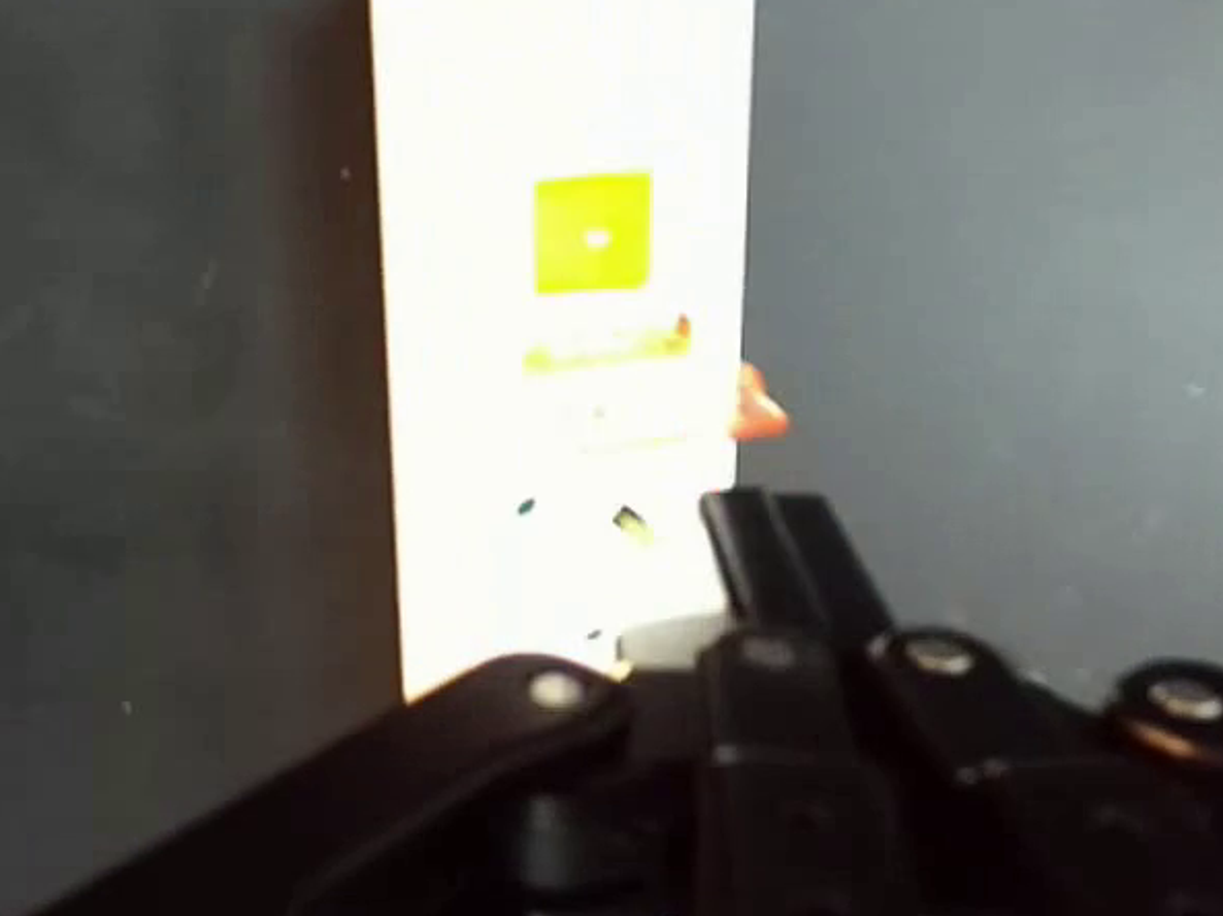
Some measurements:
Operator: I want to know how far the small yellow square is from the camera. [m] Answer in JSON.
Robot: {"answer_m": 0.239}
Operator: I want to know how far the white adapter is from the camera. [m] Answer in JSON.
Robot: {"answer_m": 0.232}
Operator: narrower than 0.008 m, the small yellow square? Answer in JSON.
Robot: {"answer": false}
